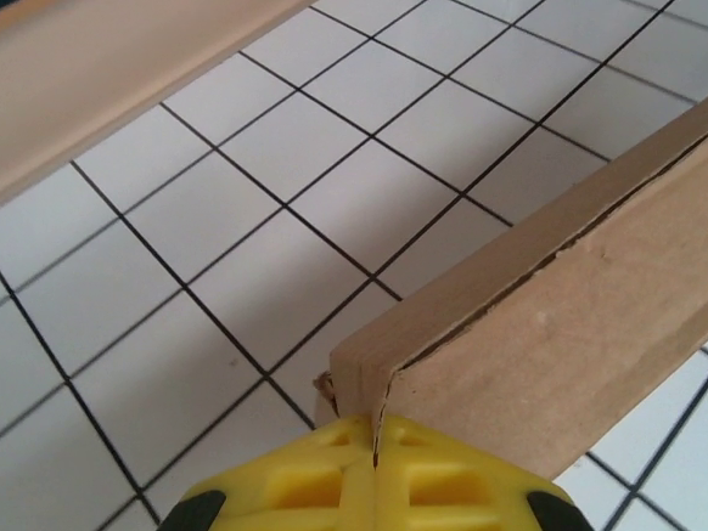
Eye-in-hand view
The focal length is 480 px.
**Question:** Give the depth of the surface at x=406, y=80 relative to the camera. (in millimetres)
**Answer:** 450 mm

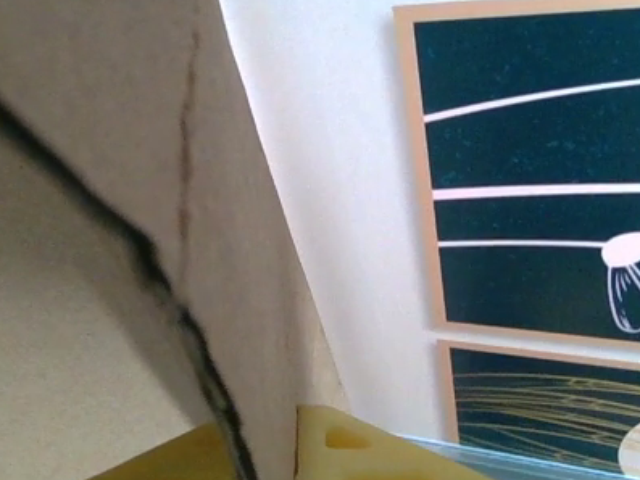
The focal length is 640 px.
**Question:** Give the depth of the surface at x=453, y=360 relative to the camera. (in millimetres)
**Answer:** 644 mm

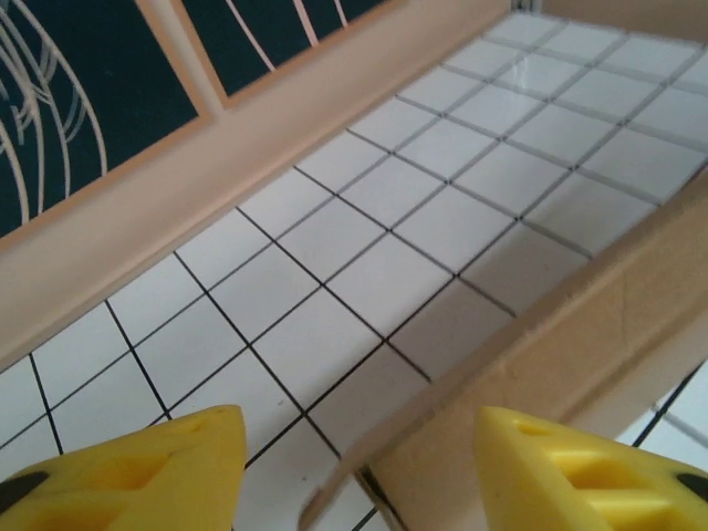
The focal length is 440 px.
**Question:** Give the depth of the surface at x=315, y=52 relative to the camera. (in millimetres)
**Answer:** 596 mm

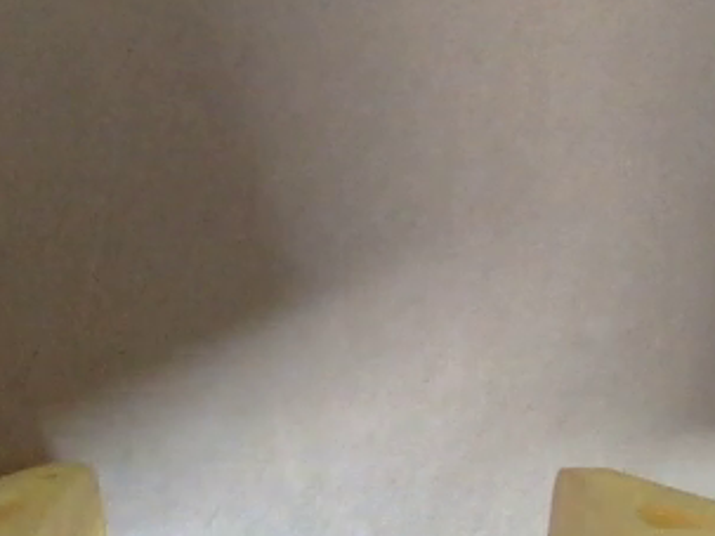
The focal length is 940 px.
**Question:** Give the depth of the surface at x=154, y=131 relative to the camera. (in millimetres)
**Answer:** 102 mm

